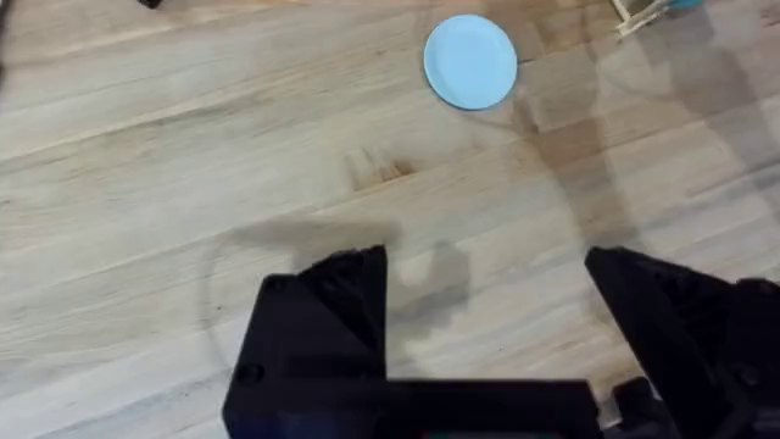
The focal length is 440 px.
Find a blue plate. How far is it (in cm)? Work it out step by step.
Position in the image: (469, 61)
Edges: (423, 62), (517, 62)
Span in pixels = 517 - 423 = 94 px
Real span ≈ 11.5 cm
Distance from the camera = focal length · real span / span in pixels = 440 · 11.5 / 94 = 53.8 cm
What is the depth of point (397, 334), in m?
0.50
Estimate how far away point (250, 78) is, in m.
0.49
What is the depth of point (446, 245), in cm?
51.4
